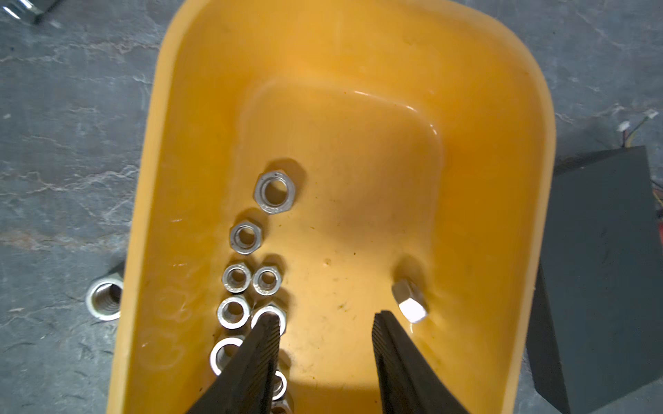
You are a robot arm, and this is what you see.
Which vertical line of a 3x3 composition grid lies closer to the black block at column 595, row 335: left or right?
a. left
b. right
b
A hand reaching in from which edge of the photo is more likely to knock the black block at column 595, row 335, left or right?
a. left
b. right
b
